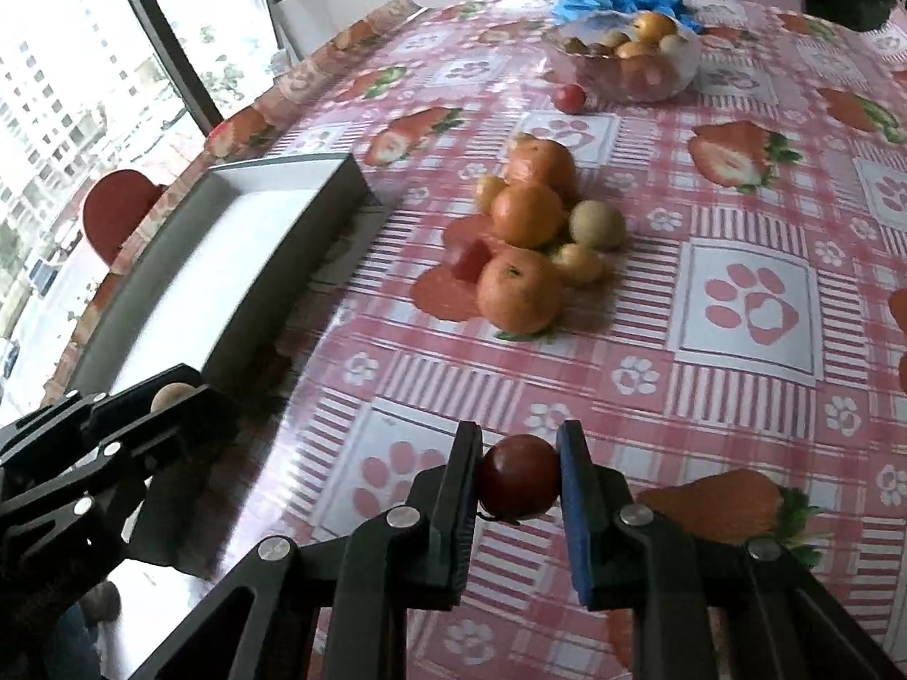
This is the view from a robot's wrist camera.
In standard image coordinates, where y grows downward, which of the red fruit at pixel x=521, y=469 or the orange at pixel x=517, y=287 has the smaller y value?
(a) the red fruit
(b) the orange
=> (b)
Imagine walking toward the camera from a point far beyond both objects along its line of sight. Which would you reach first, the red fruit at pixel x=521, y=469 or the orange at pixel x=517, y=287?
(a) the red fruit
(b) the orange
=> (b)
